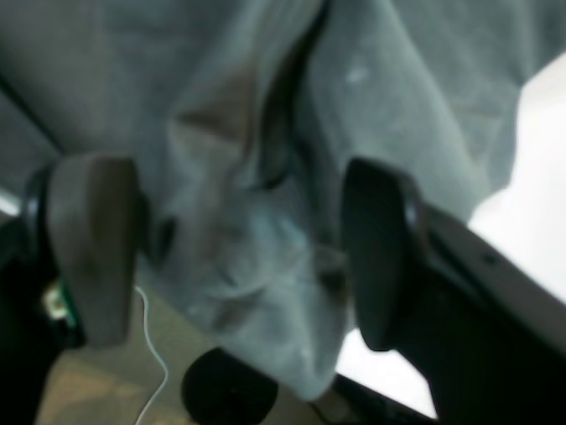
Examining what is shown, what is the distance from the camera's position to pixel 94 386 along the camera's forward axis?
911 mm

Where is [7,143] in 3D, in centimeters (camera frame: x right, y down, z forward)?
(-7.0, -1.8, 11.0)

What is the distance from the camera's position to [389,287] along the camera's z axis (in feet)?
0.29

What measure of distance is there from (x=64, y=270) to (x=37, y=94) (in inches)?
2.11

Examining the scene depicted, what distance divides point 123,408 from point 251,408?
27.8 cm

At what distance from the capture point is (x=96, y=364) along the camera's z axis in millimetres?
903

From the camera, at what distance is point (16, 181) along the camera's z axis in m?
0.11

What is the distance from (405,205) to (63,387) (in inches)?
39.44

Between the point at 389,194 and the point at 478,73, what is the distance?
0.08 m

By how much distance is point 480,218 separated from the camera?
188mm

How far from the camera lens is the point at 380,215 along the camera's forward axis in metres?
0.09

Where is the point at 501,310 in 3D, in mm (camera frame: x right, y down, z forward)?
(30, 14, 66)

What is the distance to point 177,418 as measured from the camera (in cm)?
99.0

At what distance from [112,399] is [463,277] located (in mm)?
1016

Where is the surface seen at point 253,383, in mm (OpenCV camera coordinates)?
(-67, 379, 1010)

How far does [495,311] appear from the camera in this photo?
67 mm

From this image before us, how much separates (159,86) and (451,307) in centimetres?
8.3

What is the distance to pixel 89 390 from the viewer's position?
910 mm
